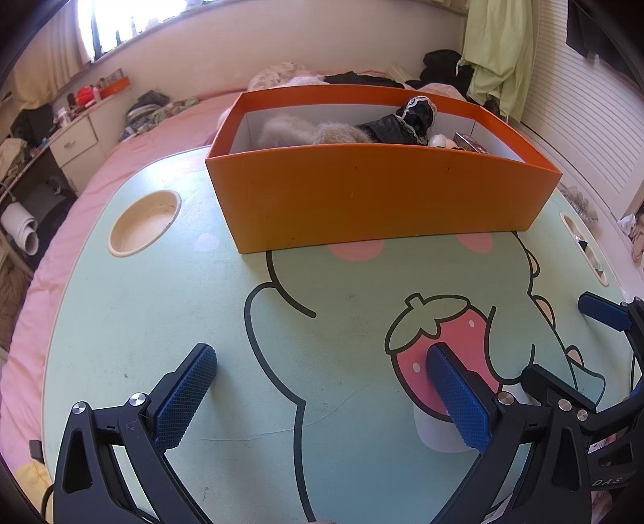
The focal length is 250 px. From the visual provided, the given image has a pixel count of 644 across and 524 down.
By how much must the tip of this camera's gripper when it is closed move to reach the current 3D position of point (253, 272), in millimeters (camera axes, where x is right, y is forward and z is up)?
(-39, 9, 36)

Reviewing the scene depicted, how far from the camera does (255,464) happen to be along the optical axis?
0.082m

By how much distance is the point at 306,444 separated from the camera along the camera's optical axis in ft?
0.290

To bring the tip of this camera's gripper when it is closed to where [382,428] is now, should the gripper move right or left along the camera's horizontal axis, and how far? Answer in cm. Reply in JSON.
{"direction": "right", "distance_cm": 2.8}

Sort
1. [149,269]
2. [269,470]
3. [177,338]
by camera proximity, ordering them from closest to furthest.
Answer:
1. [269,470]
2. [177,338]
3. [149,269]

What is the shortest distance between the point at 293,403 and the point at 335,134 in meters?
0.152

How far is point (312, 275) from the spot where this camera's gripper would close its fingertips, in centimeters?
3.5

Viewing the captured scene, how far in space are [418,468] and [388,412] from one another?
3.3 cm

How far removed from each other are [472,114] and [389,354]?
0.817 ft

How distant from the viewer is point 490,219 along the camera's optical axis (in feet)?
0.472

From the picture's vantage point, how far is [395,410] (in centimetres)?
9.6

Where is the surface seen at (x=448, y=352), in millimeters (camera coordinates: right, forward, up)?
(55, 94, -34)

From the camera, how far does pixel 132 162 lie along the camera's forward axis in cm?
64.3

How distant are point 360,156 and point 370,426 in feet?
0.385

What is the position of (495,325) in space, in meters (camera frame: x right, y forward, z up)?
(0.102, 0.117, -0.030)

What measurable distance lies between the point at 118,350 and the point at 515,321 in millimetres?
245

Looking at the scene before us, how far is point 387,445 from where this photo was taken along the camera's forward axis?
0.286ft

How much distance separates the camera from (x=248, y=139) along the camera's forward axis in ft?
0.603

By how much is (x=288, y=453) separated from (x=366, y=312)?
0.259 ft

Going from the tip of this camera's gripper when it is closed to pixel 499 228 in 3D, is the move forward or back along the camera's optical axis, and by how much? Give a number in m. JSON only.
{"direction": "forward", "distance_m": 0.024}

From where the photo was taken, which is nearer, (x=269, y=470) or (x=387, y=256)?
(x=269, y=470)

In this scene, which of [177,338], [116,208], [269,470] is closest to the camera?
[269,470]

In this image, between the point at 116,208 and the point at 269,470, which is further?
the point at 116,208

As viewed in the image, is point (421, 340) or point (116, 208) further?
point (116, 208)

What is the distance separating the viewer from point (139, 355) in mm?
107

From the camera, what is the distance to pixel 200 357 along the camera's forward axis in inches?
3.60

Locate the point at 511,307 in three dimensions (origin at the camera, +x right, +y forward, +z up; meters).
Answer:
(0.122, 0.123, -0.021)
